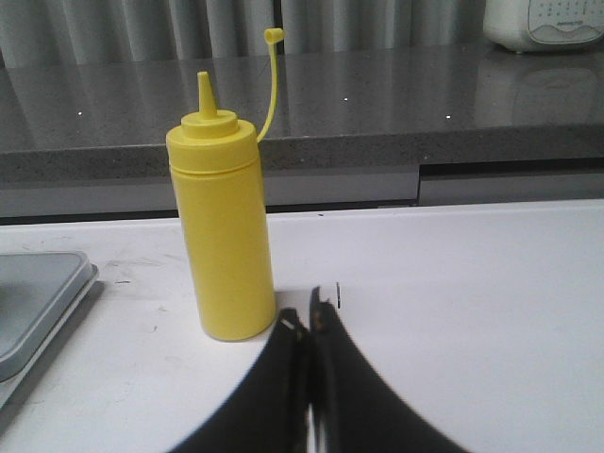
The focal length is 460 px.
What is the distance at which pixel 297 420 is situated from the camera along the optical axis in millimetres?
69

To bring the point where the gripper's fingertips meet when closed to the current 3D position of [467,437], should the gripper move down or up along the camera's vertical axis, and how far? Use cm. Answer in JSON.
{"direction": "down", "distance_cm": 10.3}

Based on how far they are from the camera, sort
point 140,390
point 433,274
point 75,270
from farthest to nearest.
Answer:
1. point 433,274
2. point 75,270
3. point 140,390

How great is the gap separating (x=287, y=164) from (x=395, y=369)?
27.3cm

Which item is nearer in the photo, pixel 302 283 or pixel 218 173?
pixel 218 173

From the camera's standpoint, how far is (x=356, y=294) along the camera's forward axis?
41.9 cm

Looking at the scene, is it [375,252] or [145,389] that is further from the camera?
[375,252]

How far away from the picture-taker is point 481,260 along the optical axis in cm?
45.5

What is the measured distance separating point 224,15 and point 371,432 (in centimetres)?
112.6

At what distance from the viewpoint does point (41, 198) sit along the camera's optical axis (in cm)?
56.9

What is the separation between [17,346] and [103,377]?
0.062 meters

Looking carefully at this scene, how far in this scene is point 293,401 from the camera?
2.90 inches

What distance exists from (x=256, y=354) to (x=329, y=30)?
0.903m

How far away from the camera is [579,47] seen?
846 millimetres

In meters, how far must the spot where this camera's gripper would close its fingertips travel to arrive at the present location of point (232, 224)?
0.213

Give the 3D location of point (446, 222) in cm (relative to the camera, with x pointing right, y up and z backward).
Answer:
(16.6, -0.8, -52.4)

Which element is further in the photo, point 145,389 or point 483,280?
point 483,280

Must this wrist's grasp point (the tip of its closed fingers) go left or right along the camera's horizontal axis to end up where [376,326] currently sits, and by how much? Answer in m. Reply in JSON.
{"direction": "right", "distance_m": 0.060}

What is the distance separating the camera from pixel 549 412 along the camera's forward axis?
0.974ft

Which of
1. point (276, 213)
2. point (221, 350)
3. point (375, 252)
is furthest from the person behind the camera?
point (276, 213)

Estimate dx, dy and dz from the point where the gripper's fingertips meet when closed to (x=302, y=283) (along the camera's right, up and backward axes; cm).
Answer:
(0.0, -3.2, -32.2)

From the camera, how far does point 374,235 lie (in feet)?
1.668

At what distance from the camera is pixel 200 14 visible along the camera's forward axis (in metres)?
1.089

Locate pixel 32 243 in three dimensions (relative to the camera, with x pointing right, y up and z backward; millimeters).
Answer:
(-304, -32, -534)

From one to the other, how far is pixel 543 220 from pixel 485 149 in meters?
0.100

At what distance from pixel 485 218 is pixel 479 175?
55 millimetres

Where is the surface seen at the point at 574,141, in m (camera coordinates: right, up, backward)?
(0.300, 0.081, -0.511)
